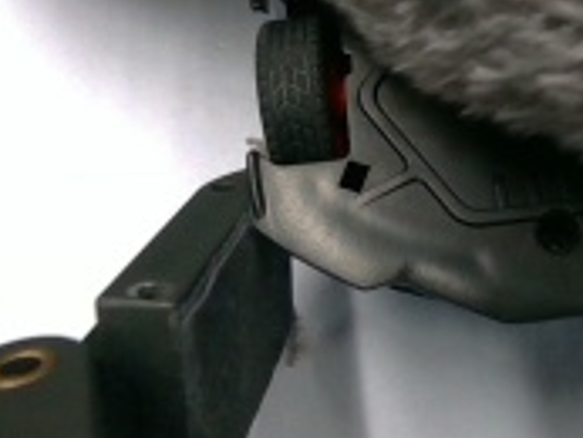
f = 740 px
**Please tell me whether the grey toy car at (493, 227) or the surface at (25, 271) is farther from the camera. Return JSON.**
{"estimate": "surface at (25, 271)"}

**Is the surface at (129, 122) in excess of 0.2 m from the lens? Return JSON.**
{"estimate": false}

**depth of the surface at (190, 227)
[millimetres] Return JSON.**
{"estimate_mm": 76}

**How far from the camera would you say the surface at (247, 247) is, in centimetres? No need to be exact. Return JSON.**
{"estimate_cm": 8}

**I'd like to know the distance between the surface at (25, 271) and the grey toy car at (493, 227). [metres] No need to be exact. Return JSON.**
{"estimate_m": 0.08}

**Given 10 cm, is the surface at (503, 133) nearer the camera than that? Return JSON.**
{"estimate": true}

